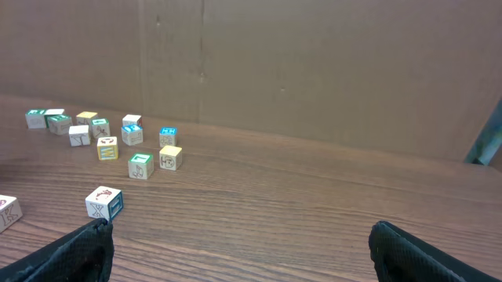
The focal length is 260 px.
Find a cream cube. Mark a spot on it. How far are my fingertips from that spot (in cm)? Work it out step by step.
Where the fingertips would meet: at (248, 233), depth ≈ 9.5 cm
Cream cube: at (169, 153), depth ≈ 43.3 cm
Forward = object depth - fingertip depth = 43.3 - 9.5 = 33.8 cm
Right of the fingertips ≈ -13.4 cm
Down from the fingertips ≈ -1.1 cm
Distance = √(forward² + right² + down²) = √(33.8² + (-13.4)² + (-1.1)²) = 36.4 cm
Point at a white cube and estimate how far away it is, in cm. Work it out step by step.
Position in the image: (79, 130)
Edge pixels: (77, 125), (80, 145)
Size in the image = √((80 - 77)² + (145 - 125)²) = 20 px
True size ≈ 3.8 cm
Depth = focal length · true size / size in the image = 260 · 3.8 / 20 = 49.4 cm
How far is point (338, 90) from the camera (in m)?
0.577
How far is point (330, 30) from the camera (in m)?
0.524
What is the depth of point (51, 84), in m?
0.651
